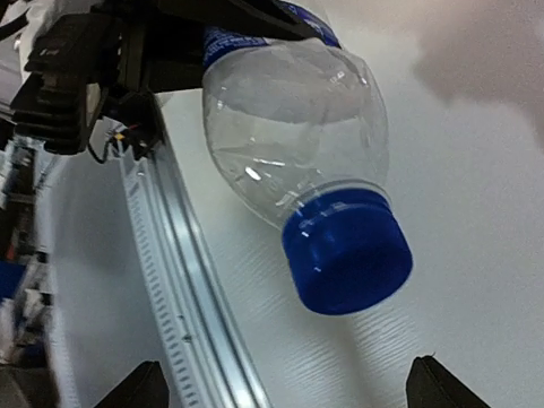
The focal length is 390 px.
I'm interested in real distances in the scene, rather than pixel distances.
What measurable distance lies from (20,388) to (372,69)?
1.051 meters

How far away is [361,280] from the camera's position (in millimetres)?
86

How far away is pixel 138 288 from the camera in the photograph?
534 mm

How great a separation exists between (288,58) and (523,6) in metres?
0.292

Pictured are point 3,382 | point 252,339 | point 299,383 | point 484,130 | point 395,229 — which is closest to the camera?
point 395,229

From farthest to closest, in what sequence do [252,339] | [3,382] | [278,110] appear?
[3,382]
[252,339]
[278,110]

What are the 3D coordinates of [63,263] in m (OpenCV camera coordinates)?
(-0.445, 0.132, 0.741)

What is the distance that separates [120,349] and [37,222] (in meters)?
0.577

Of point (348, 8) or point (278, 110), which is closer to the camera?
point (278, 110)

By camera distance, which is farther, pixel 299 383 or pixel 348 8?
pixel 348 8

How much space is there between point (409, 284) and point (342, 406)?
0.126m

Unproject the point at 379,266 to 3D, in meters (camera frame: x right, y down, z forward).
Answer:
(0.024, 0.014, 0.085)

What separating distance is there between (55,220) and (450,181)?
846 mm

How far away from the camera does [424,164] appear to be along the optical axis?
31.0cm

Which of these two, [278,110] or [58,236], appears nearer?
[278,110]

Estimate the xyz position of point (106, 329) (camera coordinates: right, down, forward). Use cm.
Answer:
(-27.2, 20.8, 57.6)

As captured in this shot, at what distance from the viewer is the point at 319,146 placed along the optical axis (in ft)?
0.348

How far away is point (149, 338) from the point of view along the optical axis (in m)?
0.497

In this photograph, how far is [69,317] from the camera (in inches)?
26.79

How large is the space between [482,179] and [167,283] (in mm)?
394

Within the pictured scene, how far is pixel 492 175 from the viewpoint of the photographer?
0.271m

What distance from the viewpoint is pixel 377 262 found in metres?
0.084

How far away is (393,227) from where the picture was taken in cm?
8.6
